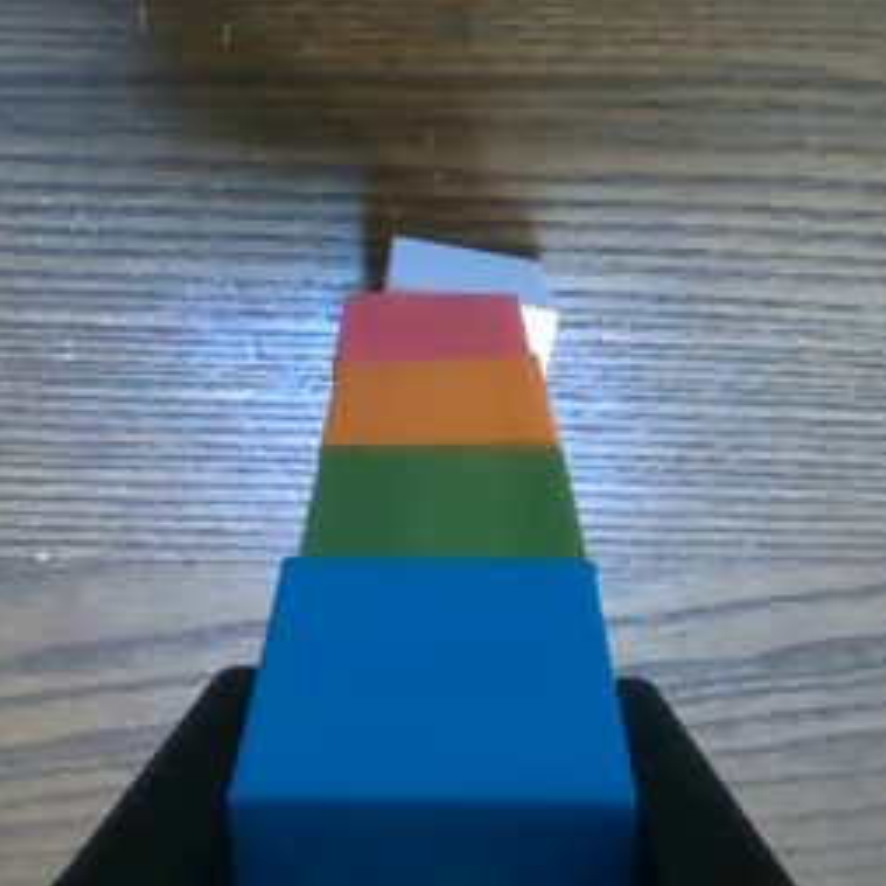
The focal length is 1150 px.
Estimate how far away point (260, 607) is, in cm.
22.1
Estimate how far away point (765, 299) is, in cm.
19.8
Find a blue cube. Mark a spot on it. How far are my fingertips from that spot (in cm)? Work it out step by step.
Where the fingertips would meet: at (432, 738), depth ≈ 9.9 cm
Blue cube: at (428, 779), depth ≈ 7.5 cm
Ahead = object depth - fingertip depth = 7.5 - 9.9 = -2.4 cm
Right of the fingertips ≈ 0.0 cm
Down from the fingertips ≈ -0.5 cm
Total distance = sqrt(ahead^2 + right^2 + down^2) = sqrt((-2.4)^2 + 0.0^2 + (-0.5)^2) = 2.5 cm
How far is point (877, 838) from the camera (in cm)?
24.4
